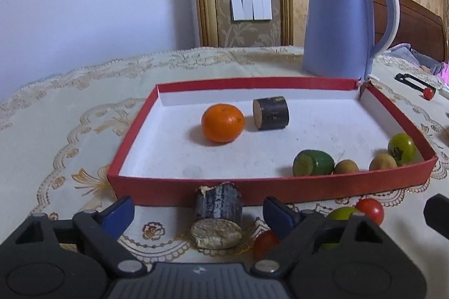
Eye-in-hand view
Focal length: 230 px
Turned a quarter turn counterclockwise, would the blue kettle sit above the orange fruit seen at [223, 121] in the picture?
A. no B. yes
Answer: B
Does the orange fruit seen at [223, 121] fail to be nearer the camera than the blue kettle?
A. no B. yes
Answer: A
If the orange fruit seen at [223, 121] should be pushed away from the red tomato seen at [370, 206], do the fingers go on its left or right side in the camera image?
A. left B. right
Answer: B
If the two objects were actually the same size, which would look bigger in the image, the blue kettle or the orange fruit seen at [223, 121]?
A. the blue kettle B. the orange fruit
Answer: B
Sharing only one half of the picture, right or left, which half would mostly show the blue kettle?
A. left B. right
Answer: B
Sliding a ruler held flat across the picture from its top edge downward, which of the blue kettle or the red tomato seen at [370, 206] does the ruler reach first?
A. the blue kettle B. the red tomato
Answer: A
